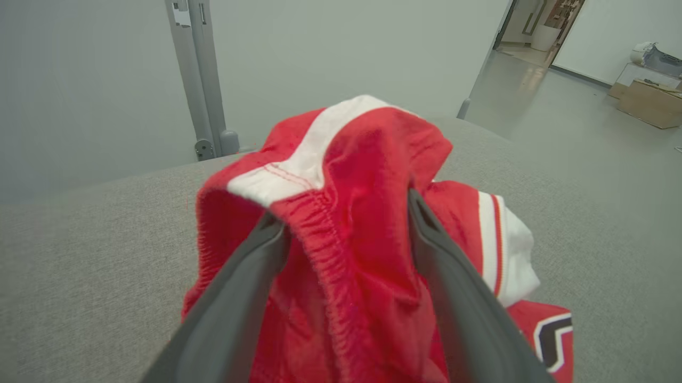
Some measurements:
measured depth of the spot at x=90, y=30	38.7 centimeters
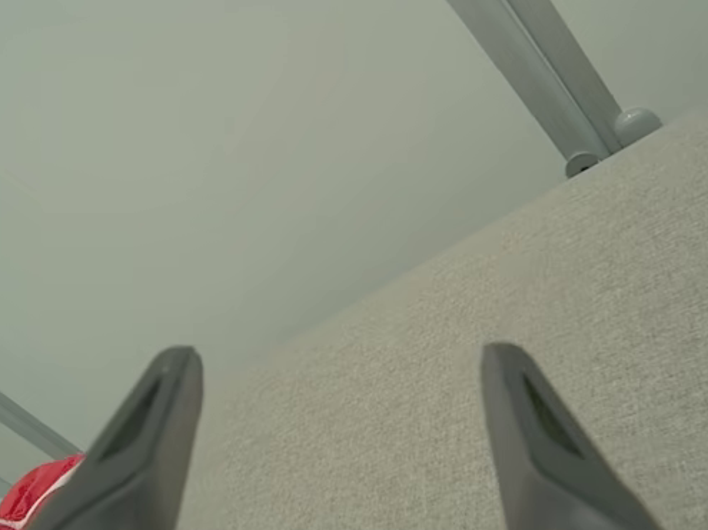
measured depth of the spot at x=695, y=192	34.0 centimeters
